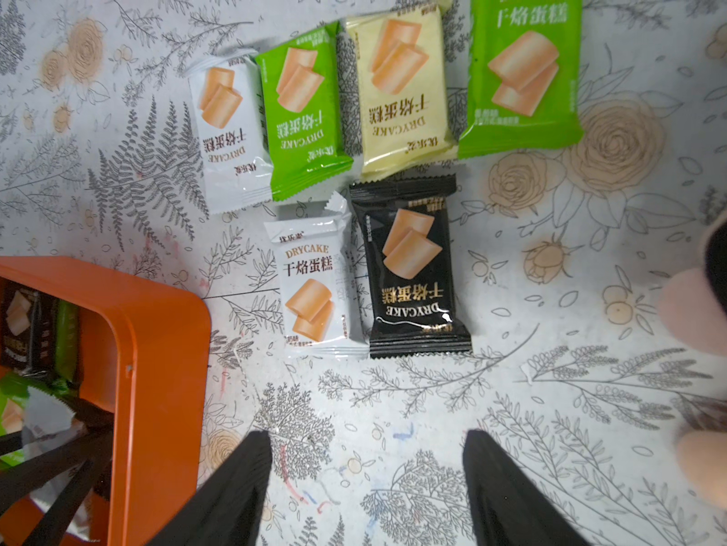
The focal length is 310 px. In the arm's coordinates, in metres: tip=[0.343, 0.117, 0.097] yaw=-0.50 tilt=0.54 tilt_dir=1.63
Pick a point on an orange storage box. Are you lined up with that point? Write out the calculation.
Orange storage box: at (145, 323)
Where the gripper would land: (412, 367)
Offset right in the image ≈ -0.145 m
Offset up in the image ≈ 0.022 m
Image right, in the arm's axes = (cos(yaw), sin(yaw)) = (cos(-0.50), sin(-0.50)) = (0.878, -0.479)
Image up, in the arm's axes = (-sin(yaw), cos(yaw)) = (0.479, 0.878)
Move = offset right · image right + offset up · image up = -0.145 · (0.878, -0.479) + 0.022 · (0.479, 0.878) = (-0.117, 0.089) m
New position = tip + move = (0.343, 0.117) + (-0.117, 0.089) = (0.226, 0.206) m
Distance to move = √((-0.117)² + 0.089²) = 0.147 m
Lined up (within 0.02 m)? 0.147 ≥ 0.02, so no
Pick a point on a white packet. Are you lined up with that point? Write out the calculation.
White packet: at (309, 241)
Where the gripper would land: (412, 367)
Offset right in the image ≈ -0.056 m
Offset up in the image ≈ 0.066 m
Image right, in the arm's axes = (cos(yaw), sin(yaw)) = (cos(-0.50), sin(-0.50)) = (0.878, -0.479)
Image up, in the arm's axes = (-sin(yaw), cos(yaw)) = (0.479, 0.878)
Move = offset right · image right + offset up · image up = -0.056 · (0.878, -0.479) + 0.066 · (0.479, 0.878) = (-0.018, 0.085) m
New position = tip + move = (0.343, 0.117) + (-0.018, 0.085) = (0.325, 0.202) m
Distance to move = √((-0.018)² + 0.085²) = 0.087 m
Lined up (within 0.02 m)? 0.087 ≥ 0.02, so no
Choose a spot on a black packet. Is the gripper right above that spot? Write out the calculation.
Black packet: at (418, 325)
Where the gripper would land: (412, 367)
Offset right in the image ≈ 0.005 m
Offset up in the image ≈ 0.026 m
Image right, in the arm's axes = (cos(yaw), sin(yaw)) = (cos(-0.50), sin(-0.50)) = (0.878, -0.479)
Image up, in the arm's axes = (-sin(yaw), cos(yaw)) = (0.479, 0.878)
Move = offset right · image right + offset up · image up = 0.005 · (0.878, -0.479) + 0.026 · (0.479, 0.878) = (0.017, 0.020) m
New position = tip + move = (0.343, 0.117) + (0.017, 0.020) = (0.360, 0.137) m
Distance to move = √(0.017² + 0.020²) = 0.026 m
Lined up (within 0.02 m)? 0.026 ≥ 0.02, so no
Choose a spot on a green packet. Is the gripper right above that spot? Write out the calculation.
Green packet: at (524, 69)
Where the gripper would land: (412, 367)
Offset right in the image ≈ 0.051 m
Offset up in the image ≈ 0.133 m
Image right, in the arm's axes = (cos(yaw), sin(yaw)) = (cos(-0.50), sin(-0.50)) = (0.878, -0.479)
Image up, in the arm's axes = (-sin(yaw), cos(yaw)) = (0.479, 0.878)
Move = offset right · image right + offset up · image up = 0.051 · (0.878, -0.479) + 0.133 · (0.479, 0.878) = (0.108, 0.092) m
New position = tip + move = (0.343, 0.117) + (0.108, 0.092) = (0.451, 0.209) m
Distance to move = √(0.108² + 0.092²) = 0.142 m
Lined up (within 0.02 m)? 0.142 ≥ 0.02, so no
